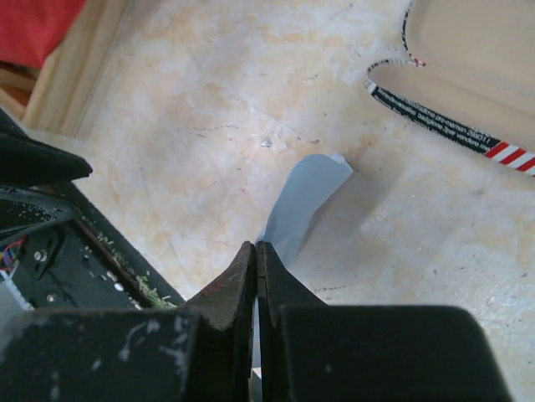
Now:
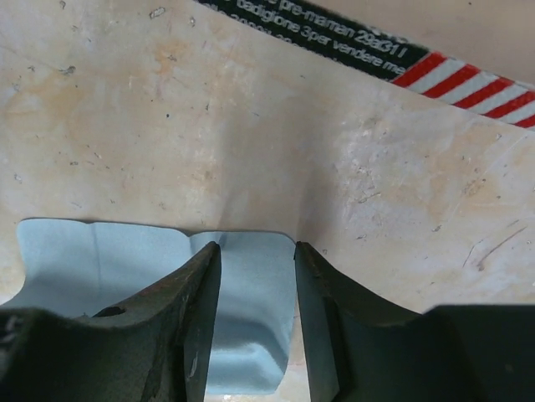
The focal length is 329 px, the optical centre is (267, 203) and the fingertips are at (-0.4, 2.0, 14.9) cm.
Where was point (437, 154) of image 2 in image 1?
[524, 220]
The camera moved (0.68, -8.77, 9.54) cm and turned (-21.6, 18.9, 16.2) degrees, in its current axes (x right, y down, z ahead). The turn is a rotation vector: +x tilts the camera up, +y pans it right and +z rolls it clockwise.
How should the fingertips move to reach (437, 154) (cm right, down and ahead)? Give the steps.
In image 1: (524, 220)
Lens distortion: small
Without the rotation = (524, 220) rotated by (21.6, -18.9, -16.2) degrees = (373, 47)
Shift in y = 47 - 154 = -107 px
Pixels from centre = 47 - 203 = -156 px
Depth = (focal length * move down - pixels from centre * move ahead) / shift = (329 * (-8.77) - (-156) * 9.54) / (-107) = (-2885.33 - (-1488.24)) / (-107) = -1397.09 / (-107) = 13.1 cm
Right of the camera = (x - centre x) * depth / focal length = (437 - 267) * 13.1 / 329 = 6.8 cm
Down from the camera = (y - centre y) * depth / focal length = (154 - 203) * 13.1 / 329 = -2.0 cm
From the fingertips = (right, down, depth) - fingertips = (6.8, -2.0, 13.1) - (-0.4, 2.0, 14.9) = (7.2, -4.0, -1.8) cm
Between the fingers? no
